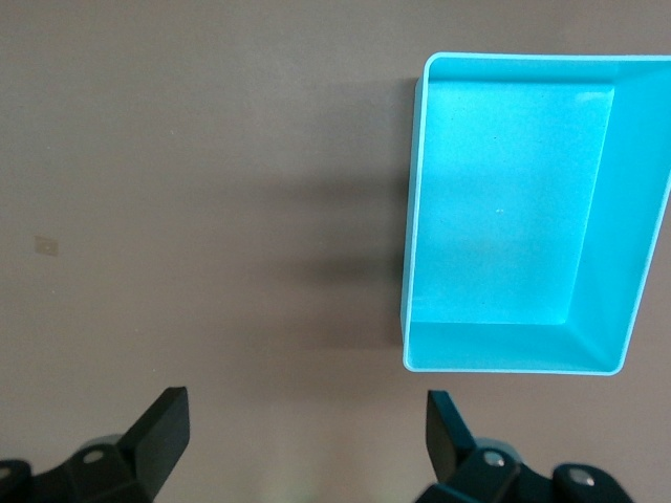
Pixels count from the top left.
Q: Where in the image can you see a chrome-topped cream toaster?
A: I can't find the chrome-topped cream toaster in this picture.
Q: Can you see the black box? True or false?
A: false
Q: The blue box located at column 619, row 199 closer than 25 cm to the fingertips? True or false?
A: false
